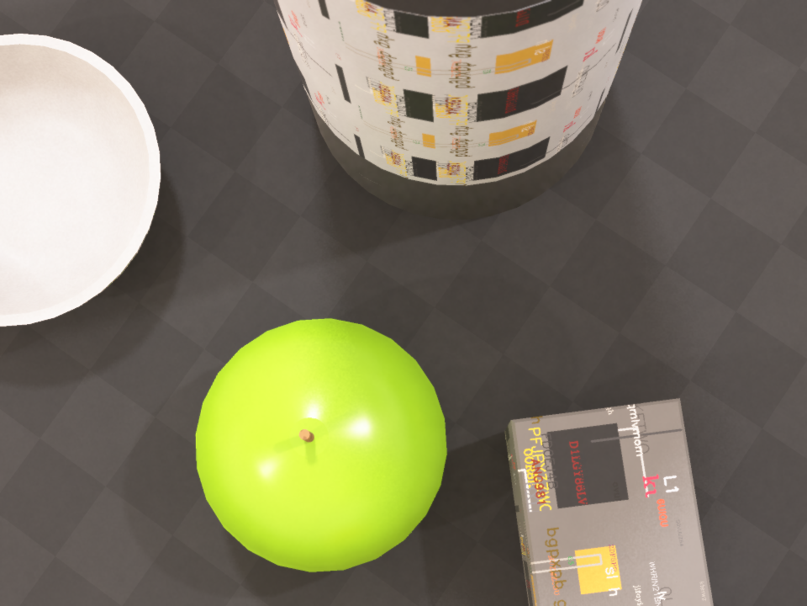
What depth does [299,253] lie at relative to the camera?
0.377 m

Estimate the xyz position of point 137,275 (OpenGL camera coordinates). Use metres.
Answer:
(-0.078, 0.008, -0.377)

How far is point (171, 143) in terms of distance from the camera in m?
0.384

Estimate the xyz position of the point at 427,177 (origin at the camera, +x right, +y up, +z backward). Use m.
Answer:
(0.006, 0.032, -0.332)

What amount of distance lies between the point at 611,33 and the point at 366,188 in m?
0.122

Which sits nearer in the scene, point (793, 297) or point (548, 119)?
point (548, 119)

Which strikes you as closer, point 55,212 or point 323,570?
point 323,570

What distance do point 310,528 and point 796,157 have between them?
179mm

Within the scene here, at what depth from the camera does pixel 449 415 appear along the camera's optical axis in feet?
1.205

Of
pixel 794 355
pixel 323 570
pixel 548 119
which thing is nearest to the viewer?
pixel 548 119

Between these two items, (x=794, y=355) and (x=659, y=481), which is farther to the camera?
(x=794, y=355)

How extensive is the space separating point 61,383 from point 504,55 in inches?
7.41

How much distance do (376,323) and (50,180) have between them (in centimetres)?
10.5

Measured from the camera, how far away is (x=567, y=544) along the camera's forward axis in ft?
1.040

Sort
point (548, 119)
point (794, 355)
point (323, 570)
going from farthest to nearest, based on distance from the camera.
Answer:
point (794, 355) → point (323, 570) → point (548, 119)

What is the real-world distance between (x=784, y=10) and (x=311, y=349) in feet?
0.590

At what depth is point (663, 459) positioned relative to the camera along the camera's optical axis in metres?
0.320

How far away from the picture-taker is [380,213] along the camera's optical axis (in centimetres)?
37.8

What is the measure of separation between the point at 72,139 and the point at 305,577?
0.145 metres

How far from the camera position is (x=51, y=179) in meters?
0.379

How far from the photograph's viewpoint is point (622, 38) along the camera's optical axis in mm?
286

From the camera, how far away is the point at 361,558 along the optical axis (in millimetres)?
323

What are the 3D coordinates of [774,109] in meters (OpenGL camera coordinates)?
(0.109, 0.057, -0.378)
